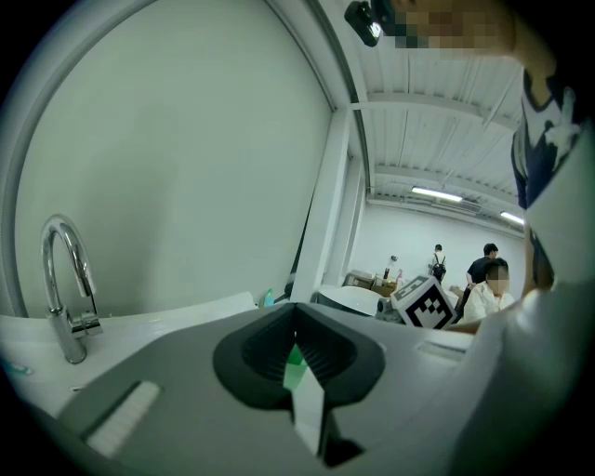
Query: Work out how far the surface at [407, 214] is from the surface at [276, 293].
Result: About 14.4 ft.
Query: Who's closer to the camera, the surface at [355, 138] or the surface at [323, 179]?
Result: The surface at [323, 179].
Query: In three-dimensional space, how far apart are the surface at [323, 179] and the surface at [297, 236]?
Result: About 2.0 ft.
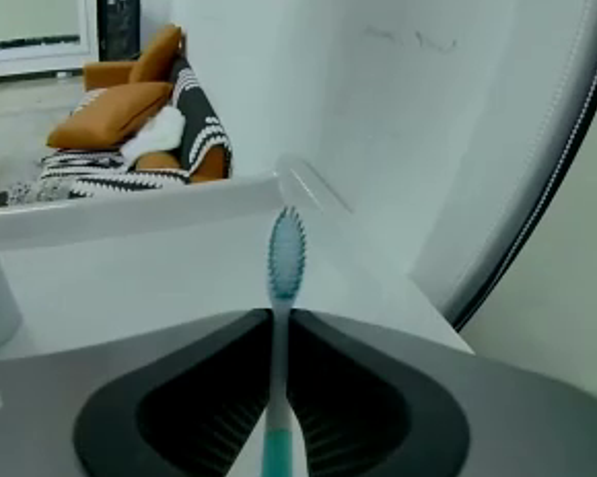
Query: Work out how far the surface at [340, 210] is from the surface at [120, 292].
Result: About 0.8 ft.
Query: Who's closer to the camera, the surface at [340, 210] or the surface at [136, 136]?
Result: The surface at [340, 210].
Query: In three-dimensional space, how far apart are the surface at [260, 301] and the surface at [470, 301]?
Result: About 0.9 ft.
